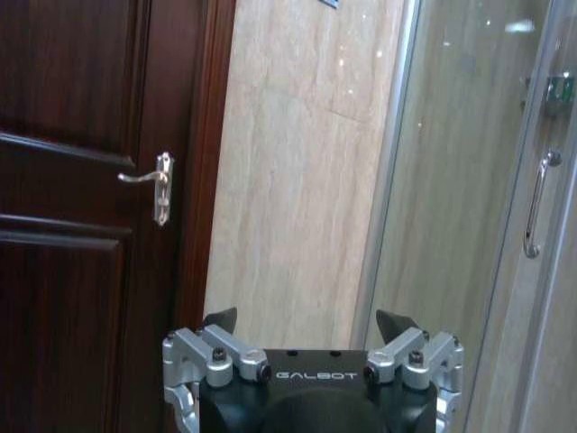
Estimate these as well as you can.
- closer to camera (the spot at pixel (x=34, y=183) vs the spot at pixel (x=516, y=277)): the spot at pixel (x=516, y=277)
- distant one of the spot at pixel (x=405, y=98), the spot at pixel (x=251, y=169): the spot at pixel (x=405, y=98)
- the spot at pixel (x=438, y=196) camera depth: 0.75 m
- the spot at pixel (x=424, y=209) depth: 0.78 m
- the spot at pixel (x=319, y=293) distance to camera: 0.89 m
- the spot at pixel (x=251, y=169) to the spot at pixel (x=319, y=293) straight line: 0.35 m
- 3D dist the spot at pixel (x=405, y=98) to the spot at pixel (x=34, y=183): 0.97 m
